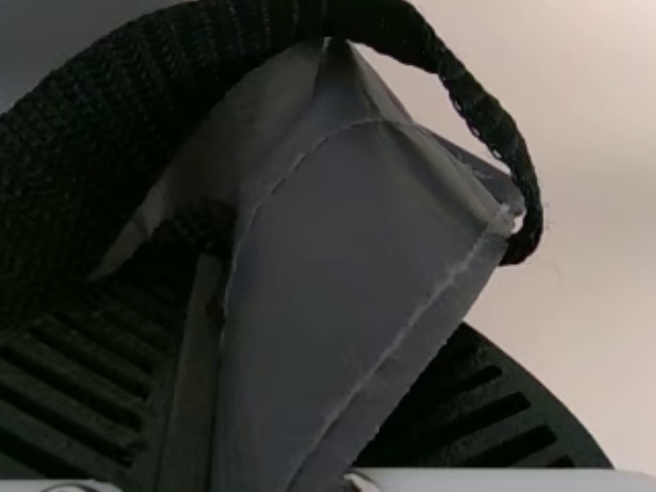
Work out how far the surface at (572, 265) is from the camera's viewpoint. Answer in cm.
It's 43.5 centimeters away.
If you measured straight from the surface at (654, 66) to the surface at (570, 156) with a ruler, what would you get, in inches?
4.4 inches
